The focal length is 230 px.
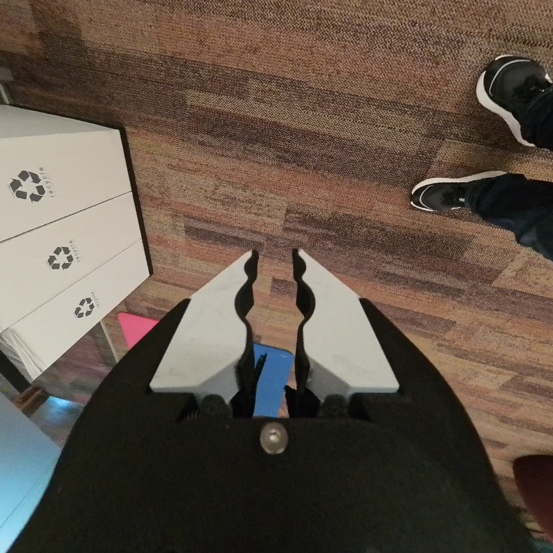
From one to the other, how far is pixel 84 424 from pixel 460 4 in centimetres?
112.5

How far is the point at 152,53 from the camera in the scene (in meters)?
0.82

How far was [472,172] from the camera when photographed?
85.0 centimetres

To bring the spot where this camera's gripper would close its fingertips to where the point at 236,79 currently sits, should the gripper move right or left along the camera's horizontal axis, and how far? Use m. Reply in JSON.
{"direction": "left", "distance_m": 0.141}

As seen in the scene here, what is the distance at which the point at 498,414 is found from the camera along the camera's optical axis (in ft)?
5.21

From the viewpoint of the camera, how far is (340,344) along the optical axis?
0.07 metres

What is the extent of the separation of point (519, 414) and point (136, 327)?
9.026 feet

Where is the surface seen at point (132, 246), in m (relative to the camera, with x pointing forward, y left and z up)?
(1.196, 0.740, 0.157)

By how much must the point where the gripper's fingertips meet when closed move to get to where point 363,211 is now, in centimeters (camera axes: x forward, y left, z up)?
(84.8, -37.5, 26.3)

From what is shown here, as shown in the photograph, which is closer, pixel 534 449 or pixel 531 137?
pixel 531 137

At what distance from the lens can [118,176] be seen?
101.0 cm

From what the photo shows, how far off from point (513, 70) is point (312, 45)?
0.58 metres

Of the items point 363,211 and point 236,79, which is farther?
point 363,211

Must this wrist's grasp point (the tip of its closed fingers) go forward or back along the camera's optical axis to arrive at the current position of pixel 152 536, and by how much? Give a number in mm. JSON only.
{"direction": "back", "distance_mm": 114}

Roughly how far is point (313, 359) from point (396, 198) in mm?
1055

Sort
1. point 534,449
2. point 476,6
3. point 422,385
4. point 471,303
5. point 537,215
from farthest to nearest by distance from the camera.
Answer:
1. point 534,449
2. point 471,303
3. point 476,6
4. point 537,215
5. point 422,385

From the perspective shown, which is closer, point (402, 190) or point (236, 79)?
point (236, 79)

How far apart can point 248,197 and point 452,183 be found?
2.605ft

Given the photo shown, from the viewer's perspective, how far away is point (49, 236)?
78.7 cm

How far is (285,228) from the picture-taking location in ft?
3.64

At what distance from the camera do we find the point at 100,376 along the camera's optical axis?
2351 millimetres

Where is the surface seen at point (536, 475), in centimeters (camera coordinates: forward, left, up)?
(169.4, -189.5, -145.2)

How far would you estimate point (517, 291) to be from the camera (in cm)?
107.1

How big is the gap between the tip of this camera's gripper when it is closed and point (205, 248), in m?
1.18

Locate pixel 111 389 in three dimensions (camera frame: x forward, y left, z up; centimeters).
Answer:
(6.2, 4.4, -3.0)

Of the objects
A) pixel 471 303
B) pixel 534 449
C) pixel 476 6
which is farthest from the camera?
pixel 534 449

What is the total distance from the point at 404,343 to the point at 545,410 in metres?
2.35
